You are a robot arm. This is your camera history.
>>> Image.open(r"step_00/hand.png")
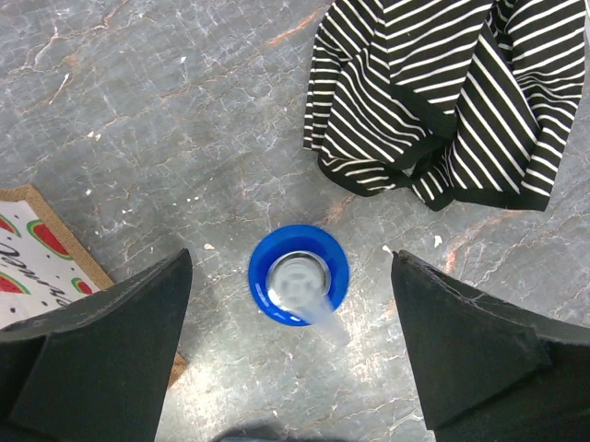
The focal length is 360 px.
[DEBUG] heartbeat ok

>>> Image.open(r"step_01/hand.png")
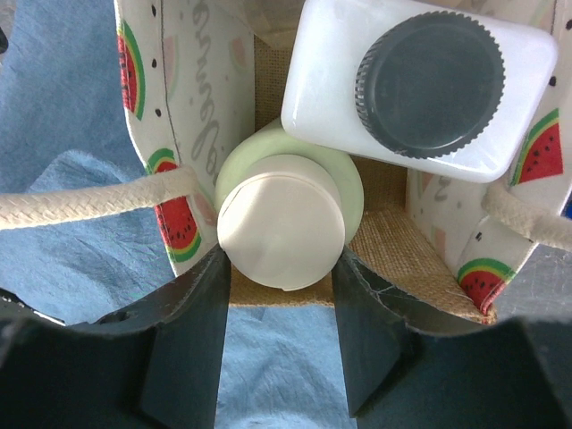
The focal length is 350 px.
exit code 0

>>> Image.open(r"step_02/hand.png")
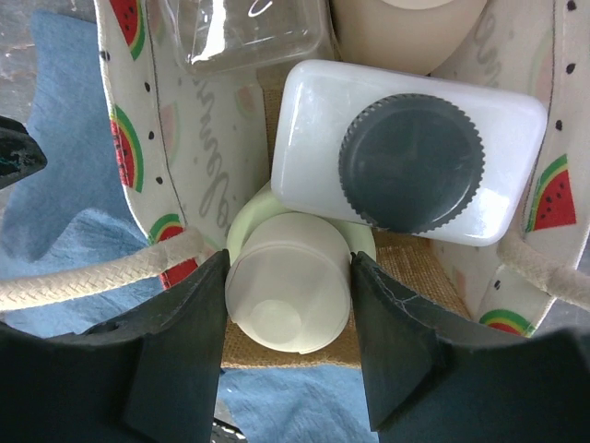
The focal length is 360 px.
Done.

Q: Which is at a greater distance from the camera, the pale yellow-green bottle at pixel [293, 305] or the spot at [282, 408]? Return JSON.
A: {"result": "spot at [282, 408]"}
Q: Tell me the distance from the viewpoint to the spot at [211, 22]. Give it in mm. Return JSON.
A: {"result_mm": 98}
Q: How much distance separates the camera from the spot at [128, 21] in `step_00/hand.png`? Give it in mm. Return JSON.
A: {"result_mm": 335}
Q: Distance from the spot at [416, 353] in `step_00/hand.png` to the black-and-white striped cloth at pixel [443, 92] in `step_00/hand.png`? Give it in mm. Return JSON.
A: {"result_mm": 185}
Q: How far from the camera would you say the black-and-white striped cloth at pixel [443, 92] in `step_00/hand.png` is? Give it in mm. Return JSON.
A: {"result_mm": 238}
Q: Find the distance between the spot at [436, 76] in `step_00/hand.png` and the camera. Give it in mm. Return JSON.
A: {"result_mm": 239}
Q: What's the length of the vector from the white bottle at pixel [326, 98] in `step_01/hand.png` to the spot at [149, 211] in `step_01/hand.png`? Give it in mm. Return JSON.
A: {"result_mm": 139}
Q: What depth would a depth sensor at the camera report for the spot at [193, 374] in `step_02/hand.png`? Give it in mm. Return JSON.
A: {"result_mm": 91}
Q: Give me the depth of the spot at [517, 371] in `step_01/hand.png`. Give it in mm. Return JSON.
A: {"result_mm": 38}
